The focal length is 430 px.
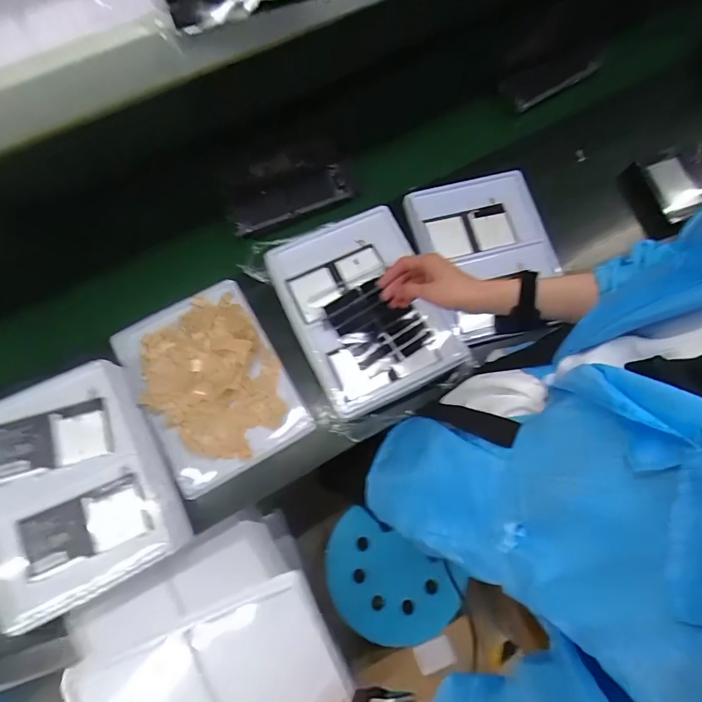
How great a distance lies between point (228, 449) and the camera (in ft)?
2.444

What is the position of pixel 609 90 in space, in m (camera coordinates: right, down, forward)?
(0.587, -0.590, 0.970)

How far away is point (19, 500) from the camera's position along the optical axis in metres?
0.649

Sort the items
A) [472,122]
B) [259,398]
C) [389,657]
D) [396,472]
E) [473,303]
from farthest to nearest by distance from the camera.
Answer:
[389,657]
[472,122]
[259,398]
[396,472]
[473,303]

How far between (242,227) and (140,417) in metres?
0.406

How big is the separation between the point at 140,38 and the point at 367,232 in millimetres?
465

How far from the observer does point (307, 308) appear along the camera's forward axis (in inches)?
29.69

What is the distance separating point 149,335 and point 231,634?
1.682 ft

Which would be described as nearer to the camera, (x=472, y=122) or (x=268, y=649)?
(x=268, y=649)

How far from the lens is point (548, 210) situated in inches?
45.39

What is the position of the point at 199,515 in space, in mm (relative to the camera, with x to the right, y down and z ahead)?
(-255, 275, 718)

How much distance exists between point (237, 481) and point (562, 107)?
104.5 cm

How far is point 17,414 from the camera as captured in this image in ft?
2.204

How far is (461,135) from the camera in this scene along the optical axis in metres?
0.929

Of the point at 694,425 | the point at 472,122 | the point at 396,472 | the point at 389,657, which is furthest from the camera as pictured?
the point at 389,657

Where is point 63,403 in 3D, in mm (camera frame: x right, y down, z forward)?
(-460, 83, 684)

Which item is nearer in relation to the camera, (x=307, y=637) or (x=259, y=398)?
(x=307, y=637)

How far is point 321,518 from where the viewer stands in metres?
1.377

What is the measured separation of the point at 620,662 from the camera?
194 millimetres

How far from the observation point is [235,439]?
75.2 cm

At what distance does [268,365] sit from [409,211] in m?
0.407

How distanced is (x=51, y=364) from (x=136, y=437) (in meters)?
0.381

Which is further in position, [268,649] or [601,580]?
[268,649]
